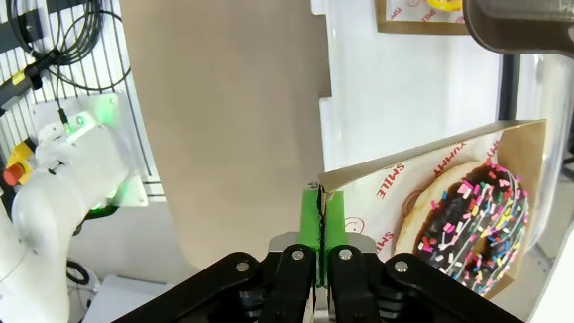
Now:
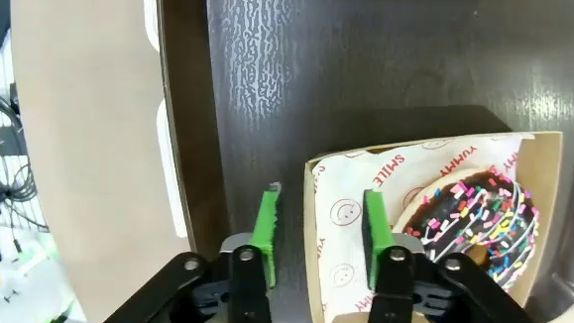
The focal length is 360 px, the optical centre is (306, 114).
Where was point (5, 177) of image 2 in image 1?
[51, 40]
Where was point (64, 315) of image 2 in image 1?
[114, 204]
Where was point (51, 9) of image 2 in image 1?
out of view
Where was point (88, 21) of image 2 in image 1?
out of view
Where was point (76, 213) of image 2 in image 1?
[172, 20]
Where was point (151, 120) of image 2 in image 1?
out of view
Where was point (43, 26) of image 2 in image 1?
out of view
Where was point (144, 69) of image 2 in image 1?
out of view
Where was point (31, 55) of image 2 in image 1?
out of view
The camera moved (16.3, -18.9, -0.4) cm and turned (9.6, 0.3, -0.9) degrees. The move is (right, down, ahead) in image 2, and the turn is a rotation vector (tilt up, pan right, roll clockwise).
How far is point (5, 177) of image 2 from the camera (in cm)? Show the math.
Same point in image 1: (51, 40)
Lens distortion: too large to triangulate
Depth ≈ 56.9 cm
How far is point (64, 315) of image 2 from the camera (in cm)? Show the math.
Same point in image 1: (114, 204)
Lens distortion: too large to triangulate
Depth ≈ 61.4 cm
